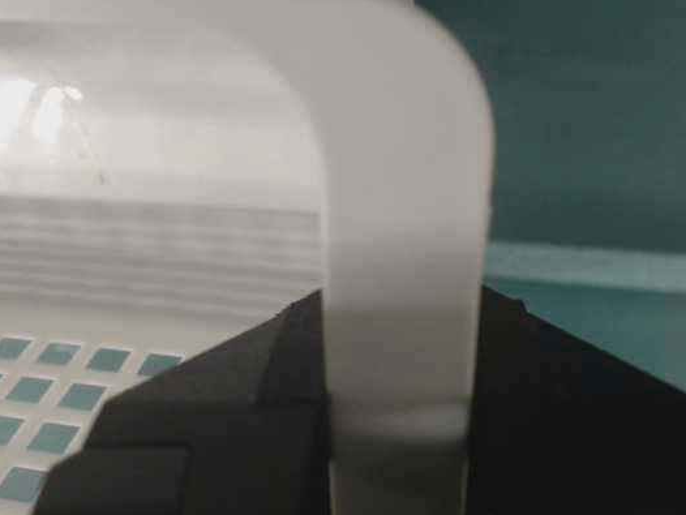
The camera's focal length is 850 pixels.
<question>Is the point at (365, 230) nearer than 20cm to the camera or not?</question>
<answer>yes</answer>
<question>What's the depth to the point at (603, 144)? Tell me briefly.</question>
<answer>I'd estimate 21.8cm.</answer>
<question>I'm wondering how far the point at (603, 144) is from the point at (468, 18). Tell me briefly.</question>
<answer>Estimated: 4.7cm.</answer>
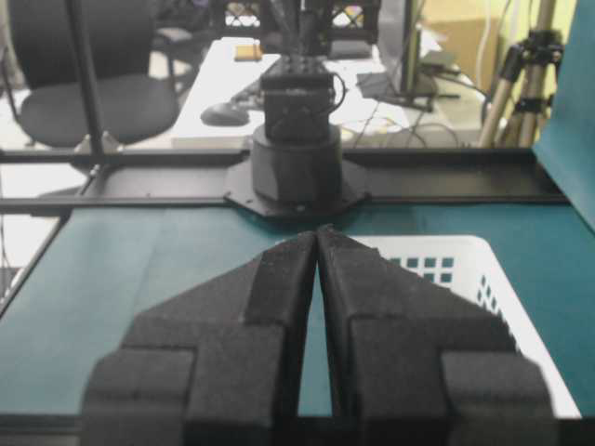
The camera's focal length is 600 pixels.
<question>Is the point at (309, 96) nearer than 86cm to the camera or not?</question>
<answer>yes</answer>
<question>What's the depth to the point at (235, 115)? Tell me briefly.</question>
<answer>I'd estimate 106.7cm.</answer>
<question>I'm wondering how far the point at (53, 287) is from the point at (235, 115). Tell me briefly.</question>
<answer>Estimated: 55.9cm.</answer>
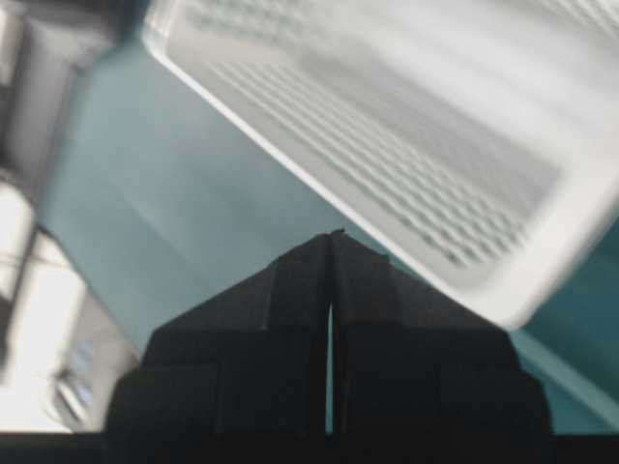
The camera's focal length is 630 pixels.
<question>Is the point at (540, 372) nearer than 16cm to the camera or not?</question>
<answer>no</answer>
<question>What's the depth to the point at (598, 288)? Tell me briefly.</question>
<answer>I'd estimate 33.8cm.</answer>
<question>I'm wondering how far the point at (49, 62) is from the point at (575, 156). Tell me briefly.</question>
<answer>Estimated: 54.1cm.</answer>
